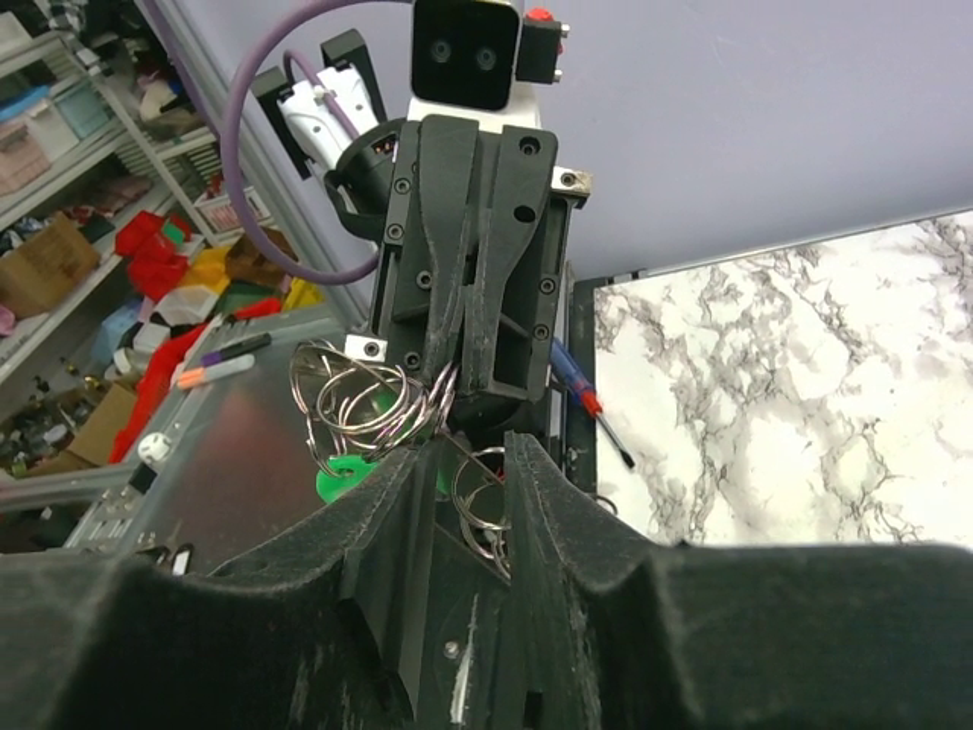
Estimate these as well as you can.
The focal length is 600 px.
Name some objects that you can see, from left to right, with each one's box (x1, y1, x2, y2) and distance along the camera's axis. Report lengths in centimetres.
- cardboard box: [0, 214, 100, 319], 184.6 cm
- metal shelving rack: [0, 32, 201, 418], 182.3 cm
- clear plastic bin: [23, 97, 79, 163], 205.1 cm
- cardboard box: [26, 383, 137, 478], 179.3 cm
- clear plastic bin: [55, 84, 109, 140], 217.5 cm
- red plastic bag: [116, 211, 175, 263], 214.8 cm
- red plastic bag: [128, 256, 189, 301], 212.2 cm
- clear plastic bin: [193, 187, 271, 233], 235.7 cm
- black marker: [201, 333, 272, 368], 85.8 cm
- cardboard box: [227, 228, 295, 289], 221.9 cm

